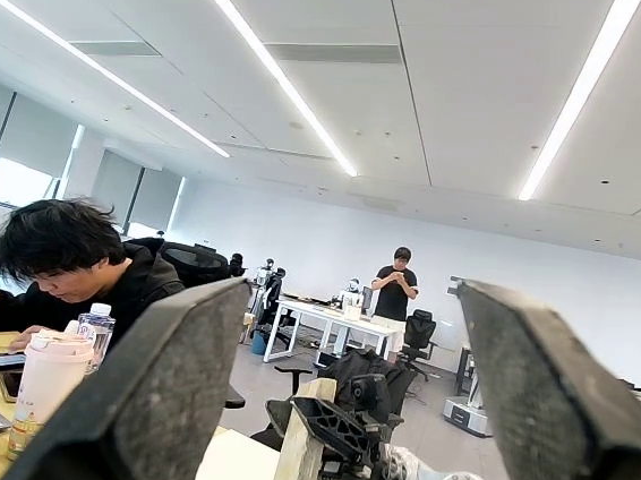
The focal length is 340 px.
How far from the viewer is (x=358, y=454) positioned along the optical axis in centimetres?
32.6

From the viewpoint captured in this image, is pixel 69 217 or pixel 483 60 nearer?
pixel 69 217

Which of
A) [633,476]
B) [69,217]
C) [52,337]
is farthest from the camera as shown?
[69,217]

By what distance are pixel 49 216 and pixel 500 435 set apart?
97.2 cm

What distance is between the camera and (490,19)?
1691mm

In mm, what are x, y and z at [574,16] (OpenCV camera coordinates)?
(1167, -1029, 1537)

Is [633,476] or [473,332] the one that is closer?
[633,476]

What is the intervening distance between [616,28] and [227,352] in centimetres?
219.5

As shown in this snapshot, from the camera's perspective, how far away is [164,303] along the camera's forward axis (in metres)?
0.070

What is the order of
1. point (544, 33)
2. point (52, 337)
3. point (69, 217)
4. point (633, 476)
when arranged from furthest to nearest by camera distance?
point (544, 33), point (69, 217), point (52, 337), point (633, 476)

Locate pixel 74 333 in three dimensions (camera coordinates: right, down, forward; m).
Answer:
(-0.417, 0.160, 0.608)

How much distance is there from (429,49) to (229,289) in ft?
7.485

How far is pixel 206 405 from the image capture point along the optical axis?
2.85 inches

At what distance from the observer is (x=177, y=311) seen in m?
0.067

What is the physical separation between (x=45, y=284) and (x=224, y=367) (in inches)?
37.81

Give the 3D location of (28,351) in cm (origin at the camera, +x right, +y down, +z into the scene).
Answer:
(-43.9, 16.9, 54.0)

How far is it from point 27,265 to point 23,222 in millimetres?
93

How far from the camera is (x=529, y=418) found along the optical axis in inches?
2.31

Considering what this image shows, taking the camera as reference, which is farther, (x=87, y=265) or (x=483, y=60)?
(x=483, y=60)

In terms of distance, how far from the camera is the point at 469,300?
0.081m

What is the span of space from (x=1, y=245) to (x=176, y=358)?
97.0 cm

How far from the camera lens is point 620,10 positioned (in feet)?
4.669

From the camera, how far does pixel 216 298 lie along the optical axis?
7.7cm
